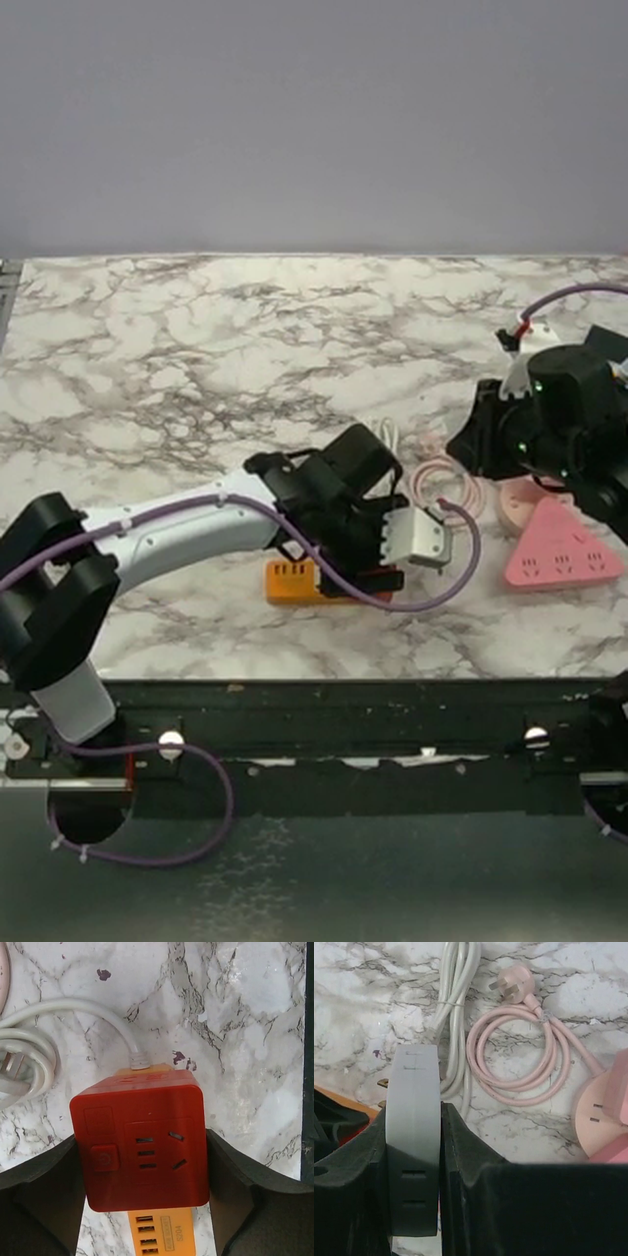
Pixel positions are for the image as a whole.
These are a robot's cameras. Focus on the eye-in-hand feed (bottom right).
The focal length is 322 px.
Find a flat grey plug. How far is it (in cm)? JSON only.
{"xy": [412, 1090], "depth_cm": 9.8}
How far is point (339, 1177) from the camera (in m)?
0.07
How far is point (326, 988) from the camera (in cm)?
40.2
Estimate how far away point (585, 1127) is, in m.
0.29
